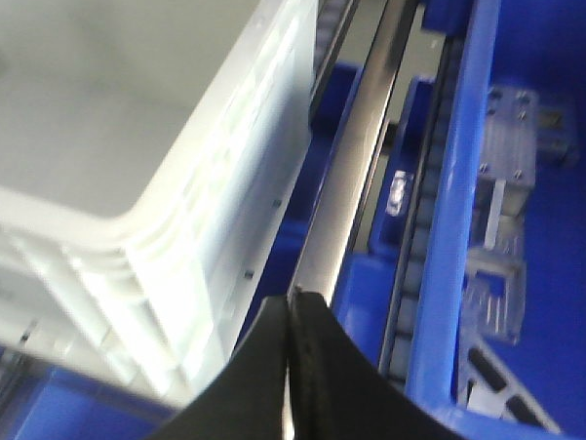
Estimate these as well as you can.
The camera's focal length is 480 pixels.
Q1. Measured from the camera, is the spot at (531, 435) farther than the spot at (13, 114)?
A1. no

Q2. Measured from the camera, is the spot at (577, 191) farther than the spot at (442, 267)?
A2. yes

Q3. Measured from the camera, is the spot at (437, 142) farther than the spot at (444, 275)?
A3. yes

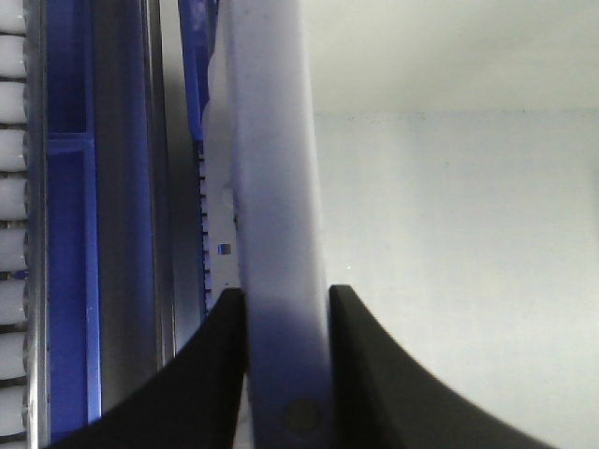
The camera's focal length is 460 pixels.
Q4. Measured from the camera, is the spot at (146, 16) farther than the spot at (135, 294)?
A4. yes

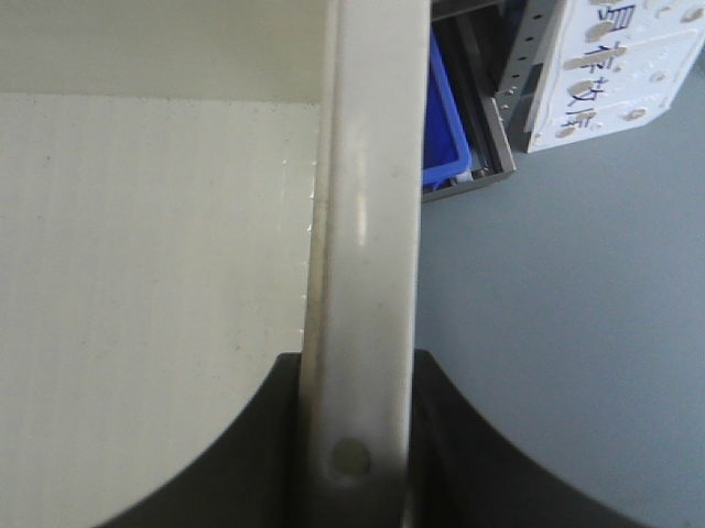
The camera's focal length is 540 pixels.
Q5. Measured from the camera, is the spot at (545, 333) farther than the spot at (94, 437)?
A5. yes

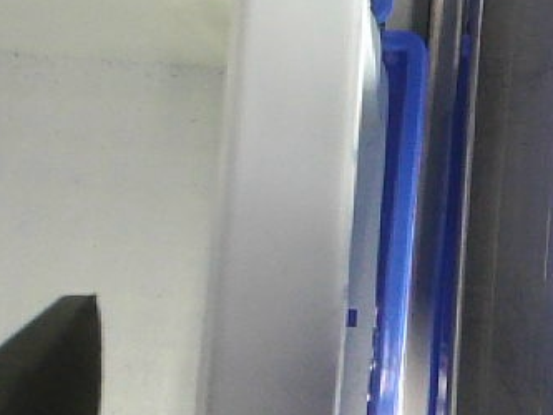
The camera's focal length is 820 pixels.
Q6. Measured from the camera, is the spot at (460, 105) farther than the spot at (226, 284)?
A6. yes

